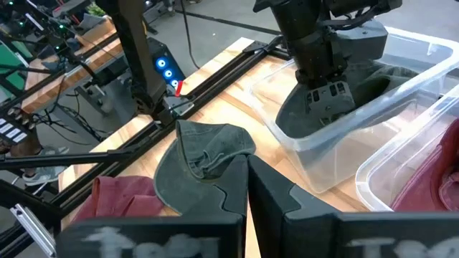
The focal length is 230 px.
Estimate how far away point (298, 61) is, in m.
0.311
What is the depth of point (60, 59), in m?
1.450
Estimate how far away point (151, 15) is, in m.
4.575
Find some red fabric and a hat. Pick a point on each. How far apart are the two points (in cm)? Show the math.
Red fabric: at (123, 197), depth: about 52.2 cm
Hat: at (208, 144), depth: about 51.1 cm
Difference across the image: about 22.7 cm
Depth difference = 52.2 - 51.1 = 1.1 cm
Total distance = sqrt(difference across the image^2 + depth difference^2) = sqrt(22.7^2 + 1.1^2) = 22.7 cm
